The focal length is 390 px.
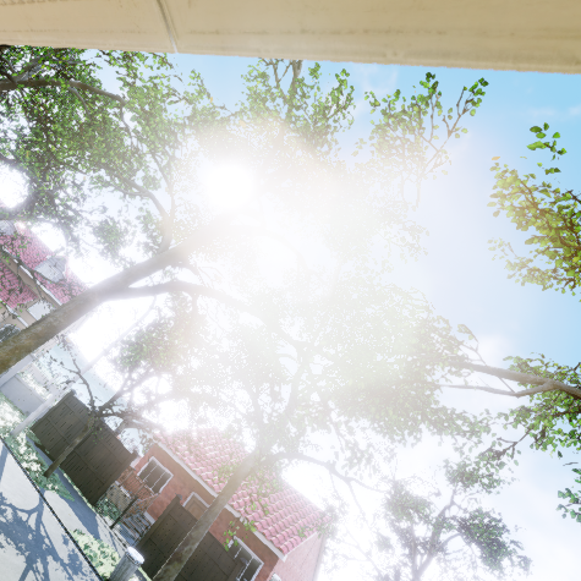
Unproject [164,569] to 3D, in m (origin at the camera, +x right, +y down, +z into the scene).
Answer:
(-4.11, 8.95, 13.77)

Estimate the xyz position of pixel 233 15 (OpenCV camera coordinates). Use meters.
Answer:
(-0.10, -0.49, 0.64)

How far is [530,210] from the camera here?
18.6 feet

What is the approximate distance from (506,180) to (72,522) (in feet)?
56.3

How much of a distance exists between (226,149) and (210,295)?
6067 mm

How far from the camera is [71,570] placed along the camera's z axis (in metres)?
11.3

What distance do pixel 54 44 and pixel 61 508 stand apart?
18051 millimetres

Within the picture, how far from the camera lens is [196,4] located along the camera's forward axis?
0.67 meters

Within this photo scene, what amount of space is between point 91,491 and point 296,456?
9626 mm

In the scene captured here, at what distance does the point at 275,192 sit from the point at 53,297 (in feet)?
107

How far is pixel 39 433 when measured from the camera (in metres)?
21.0

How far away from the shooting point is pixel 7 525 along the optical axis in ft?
33.9

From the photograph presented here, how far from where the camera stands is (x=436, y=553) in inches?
1132

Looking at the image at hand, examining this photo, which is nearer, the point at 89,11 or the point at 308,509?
the point at 89,11

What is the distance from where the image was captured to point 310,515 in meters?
24.6

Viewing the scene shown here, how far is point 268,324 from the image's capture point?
10.4m

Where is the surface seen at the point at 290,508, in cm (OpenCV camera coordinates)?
(-1, 1252, 2439)

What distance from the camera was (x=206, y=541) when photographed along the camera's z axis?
653 inches

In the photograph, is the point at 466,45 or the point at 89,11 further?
the point at 89,11

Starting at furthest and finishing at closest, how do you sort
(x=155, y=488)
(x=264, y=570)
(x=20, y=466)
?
(x=155, y=488) > (x=264, y=570) > (x=20, y=466)

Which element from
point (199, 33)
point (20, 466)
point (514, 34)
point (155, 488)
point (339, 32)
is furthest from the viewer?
point (155, 488)

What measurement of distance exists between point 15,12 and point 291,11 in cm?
103

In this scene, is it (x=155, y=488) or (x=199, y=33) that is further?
(x=155, y=488)
